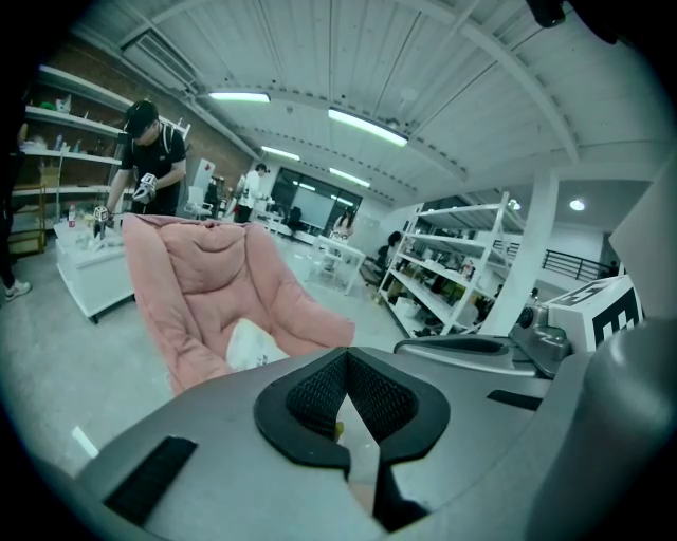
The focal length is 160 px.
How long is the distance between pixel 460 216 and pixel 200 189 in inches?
194.39

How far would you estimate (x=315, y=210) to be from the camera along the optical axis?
5.255 metres

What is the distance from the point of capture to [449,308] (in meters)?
1.801

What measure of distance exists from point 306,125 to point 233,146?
2.537m

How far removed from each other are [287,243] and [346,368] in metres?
4.926

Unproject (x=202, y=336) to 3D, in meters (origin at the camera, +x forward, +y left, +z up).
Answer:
(0.356, 0.400, -0.195)

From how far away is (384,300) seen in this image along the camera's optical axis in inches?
114.93

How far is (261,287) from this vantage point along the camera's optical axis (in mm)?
665

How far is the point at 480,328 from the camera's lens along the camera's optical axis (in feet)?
4.393

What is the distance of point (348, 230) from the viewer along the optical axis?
11.562ft

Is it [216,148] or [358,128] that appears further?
[216,148]

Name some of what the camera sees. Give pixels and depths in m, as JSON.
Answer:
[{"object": "seat", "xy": [196, 276], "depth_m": 0.379}, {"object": "book", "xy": [252, 343], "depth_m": 0.461}]

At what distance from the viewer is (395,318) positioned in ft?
8.157

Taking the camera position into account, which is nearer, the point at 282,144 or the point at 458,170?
the point at 458,170

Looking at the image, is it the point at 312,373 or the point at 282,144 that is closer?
the point at 312,373

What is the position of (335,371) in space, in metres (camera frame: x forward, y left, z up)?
(0.092, 0.004, -0.065)

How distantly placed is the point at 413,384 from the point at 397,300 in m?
2.643

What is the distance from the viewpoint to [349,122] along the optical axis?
5.796ft
